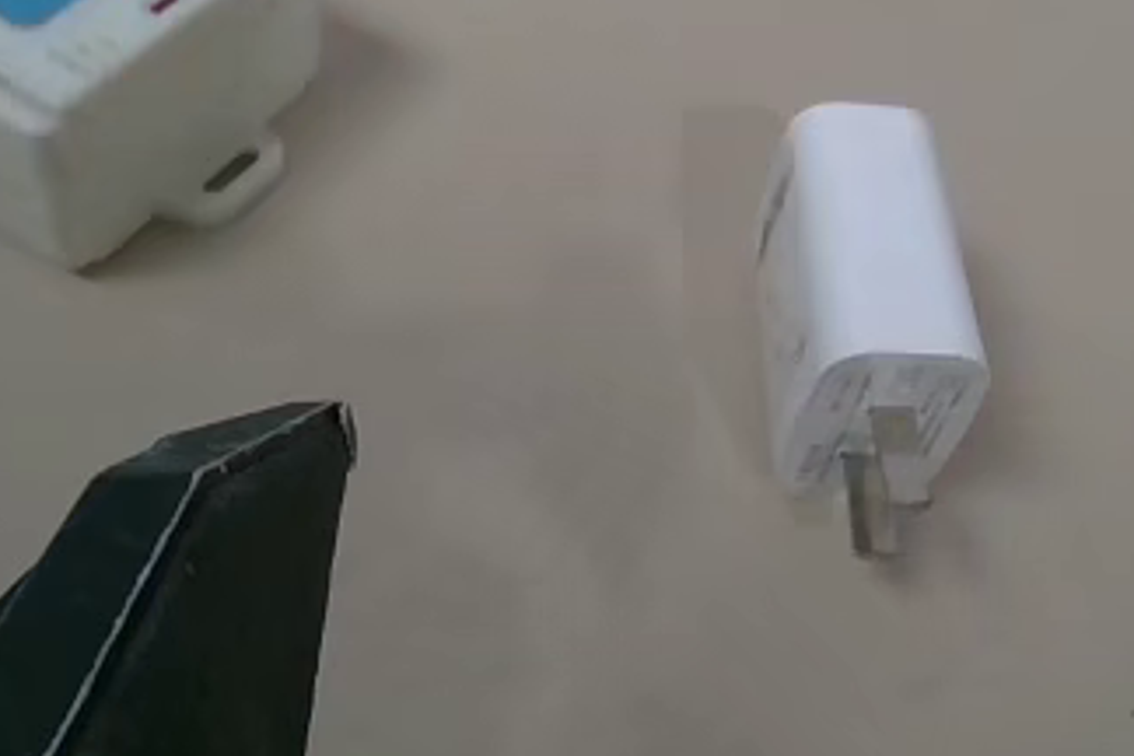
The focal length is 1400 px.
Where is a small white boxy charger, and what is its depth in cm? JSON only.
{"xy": [873, 355], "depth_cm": 18.1}
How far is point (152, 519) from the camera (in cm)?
7.3
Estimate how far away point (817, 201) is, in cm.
19.8
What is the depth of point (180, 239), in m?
0.218
